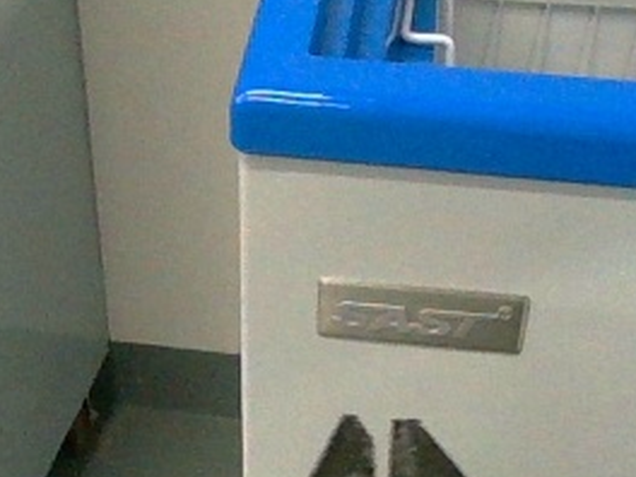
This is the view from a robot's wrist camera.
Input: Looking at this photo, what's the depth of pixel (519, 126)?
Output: Roughly 11.2in.
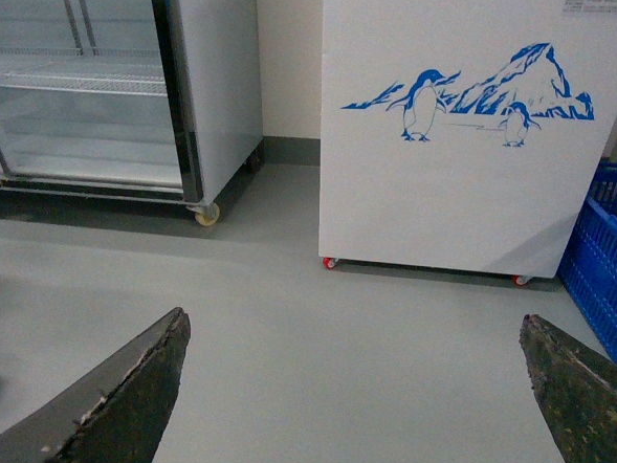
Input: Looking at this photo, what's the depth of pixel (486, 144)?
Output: Roughly 29.7in.
